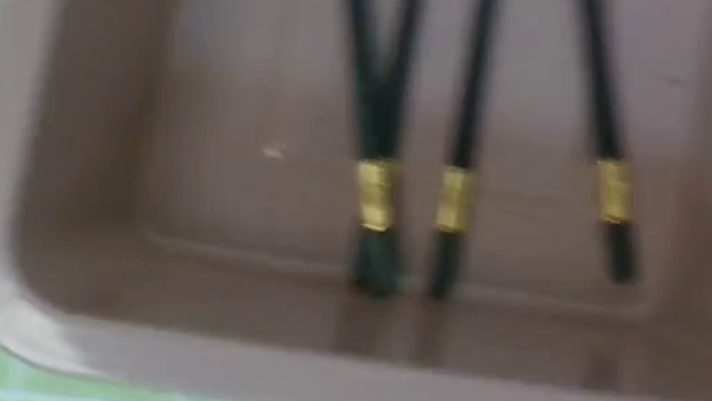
Q: What depth would a depth sensor at the camera report for the spot at (67, 251)? Use m. Digits only.
A: 0.319
Q: What distance separates the spot at (275, 353) from the spot at (67, 251)? Use m. Digits only.
A: 0.066
Q: depth from camera for the spot at (336, 128)
Use m. Digits only.
A: 0.382
Q: How far away from the viewer does the spot at (54, 99) sit? Use m. Digits only.
A: 0.296
Q: What's the depth to the spot at (586, 199)? Use m. Digits only.
A: 0.390
Q: Camera-to-spot at (122, 311) range? Use m. Digits only.
A: 0.298
Q: Estimate the true distance between the spot at (336, 128) and the spot at (586, 199). Use m. Digits only.
A: 0.082
Q: Depth of the spot at (275, 353) from the viewer? Use m. Digits only.
A: 0.291
